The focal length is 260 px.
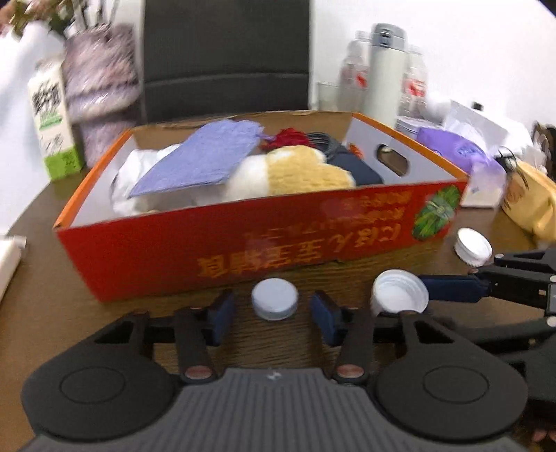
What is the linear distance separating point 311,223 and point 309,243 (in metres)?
0.018

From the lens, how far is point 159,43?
0.271m

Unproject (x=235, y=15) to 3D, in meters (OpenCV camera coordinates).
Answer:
(-0.058, -0.309, 0.269)

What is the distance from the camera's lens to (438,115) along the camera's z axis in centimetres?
46.4

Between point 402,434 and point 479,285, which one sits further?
point 479,285

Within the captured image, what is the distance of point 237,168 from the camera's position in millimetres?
205

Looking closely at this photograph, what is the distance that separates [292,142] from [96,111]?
0.977 ft

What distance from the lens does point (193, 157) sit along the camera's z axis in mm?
223

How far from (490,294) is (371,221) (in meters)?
0.100

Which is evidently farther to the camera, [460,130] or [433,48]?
[433,48]

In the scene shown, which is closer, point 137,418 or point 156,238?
point 137,418

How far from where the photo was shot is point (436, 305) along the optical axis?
0.164 m

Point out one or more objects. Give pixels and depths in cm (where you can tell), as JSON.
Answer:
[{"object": "purple vase", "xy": [101, 87], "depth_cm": 27.1}, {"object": "red cardboard box", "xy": [209, 243], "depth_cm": 14.9}, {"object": "milk carton", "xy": [52, 129]}, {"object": "small flat cap", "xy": [275, 303], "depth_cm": 15.8}]

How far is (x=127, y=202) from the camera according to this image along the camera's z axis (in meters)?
0.204

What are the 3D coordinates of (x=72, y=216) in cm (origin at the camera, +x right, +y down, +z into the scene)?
(-13.3, -1.1, 13.2)

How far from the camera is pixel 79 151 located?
0.354 meters

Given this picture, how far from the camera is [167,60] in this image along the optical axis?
0.290 m

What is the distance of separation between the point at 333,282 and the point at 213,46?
0.346 m
